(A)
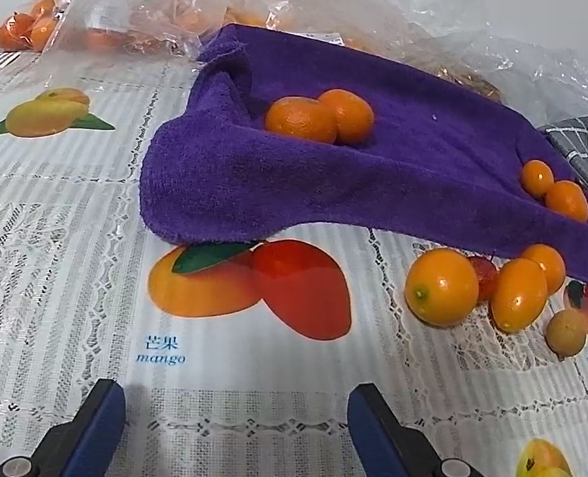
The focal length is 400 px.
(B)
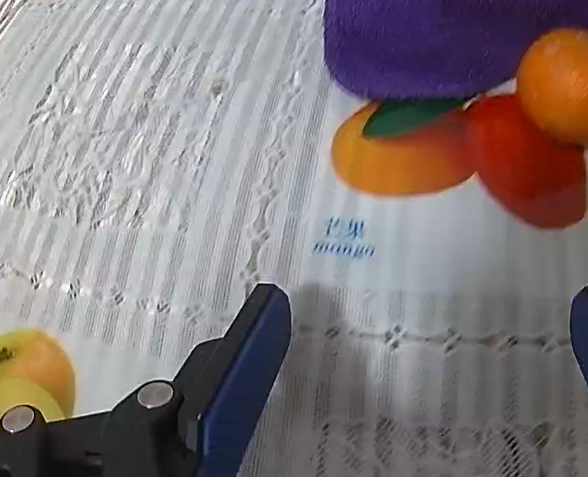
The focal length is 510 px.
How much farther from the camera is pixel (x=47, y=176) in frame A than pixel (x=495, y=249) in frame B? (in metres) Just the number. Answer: 0.038
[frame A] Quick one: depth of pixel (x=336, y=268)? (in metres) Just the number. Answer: 0.179
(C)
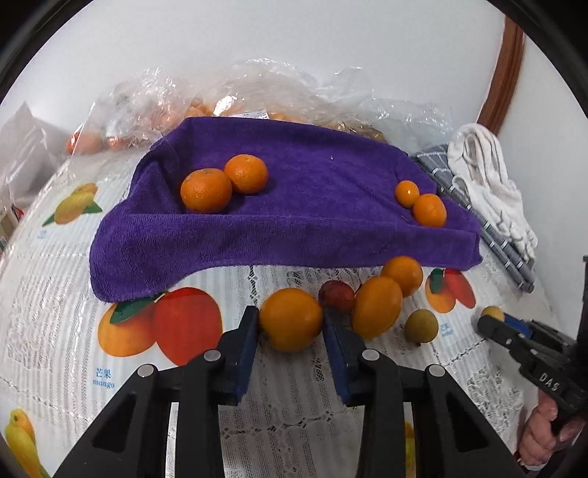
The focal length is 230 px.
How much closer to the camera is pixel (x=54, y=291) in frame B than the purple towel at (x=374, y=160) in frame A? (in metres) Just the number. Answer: 0.042
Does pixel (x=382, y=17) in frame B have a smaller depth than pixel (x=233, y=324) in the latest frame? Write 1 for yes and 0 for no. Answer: 0
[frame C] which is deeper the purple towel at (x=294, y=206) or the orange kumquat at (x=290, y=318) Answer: purple towel
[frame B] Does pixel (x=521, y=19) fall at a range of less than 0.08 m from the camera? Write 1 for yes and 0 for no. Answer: 0
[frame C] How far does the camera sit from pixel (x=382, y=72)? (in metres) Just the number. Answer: 0.319
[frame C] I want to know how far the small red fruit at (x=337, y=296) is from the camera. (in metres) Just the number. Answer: 0.128
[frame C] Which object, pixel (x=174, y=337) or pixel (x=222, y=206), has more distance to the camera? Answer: pixel (x=222, y=206)
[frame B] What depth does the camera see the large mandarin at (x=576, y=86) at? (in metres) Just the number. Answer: 0.127
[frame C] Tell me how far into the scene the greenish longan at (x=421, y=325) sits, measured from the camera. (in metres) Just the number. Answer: 0.127
